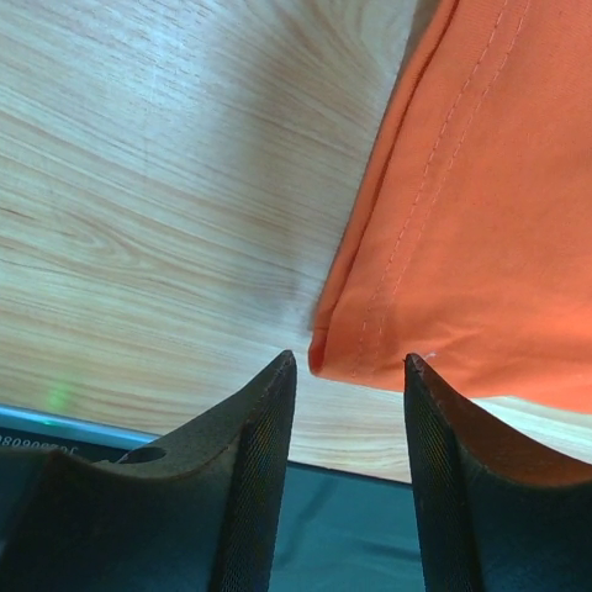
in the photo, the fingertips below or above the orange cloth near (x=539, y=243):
Below
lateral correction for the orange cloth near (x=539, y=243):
Right
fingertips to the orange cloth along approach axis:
0.030 metres
